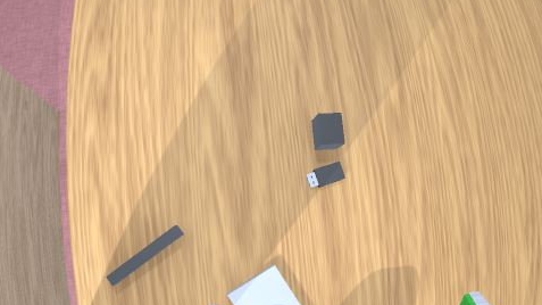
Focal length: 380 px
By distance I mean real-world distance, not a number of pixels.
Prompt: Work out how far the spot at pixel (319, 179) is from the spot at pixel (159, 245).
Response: 6.8 inches

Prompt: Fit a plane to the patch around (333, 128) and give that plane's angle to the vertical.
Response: 90 deg

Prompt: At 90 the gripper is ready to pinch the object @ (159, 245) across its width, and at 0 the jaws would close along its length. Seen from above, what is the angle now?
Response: 37 deg

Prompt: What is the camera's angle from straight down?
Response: 13 deg

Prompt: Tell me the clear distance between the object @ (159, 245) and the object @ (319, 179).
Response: 5.4 inches

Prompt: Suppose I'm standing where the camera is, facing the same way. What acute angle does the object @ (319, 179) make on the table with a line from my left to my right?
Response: 19 deg

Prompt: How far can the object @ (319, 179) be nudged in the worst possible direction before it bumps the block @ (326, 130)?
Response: 0.6 inches

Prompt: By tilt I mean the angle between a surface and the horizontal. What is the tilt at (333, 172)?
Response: 0 deg

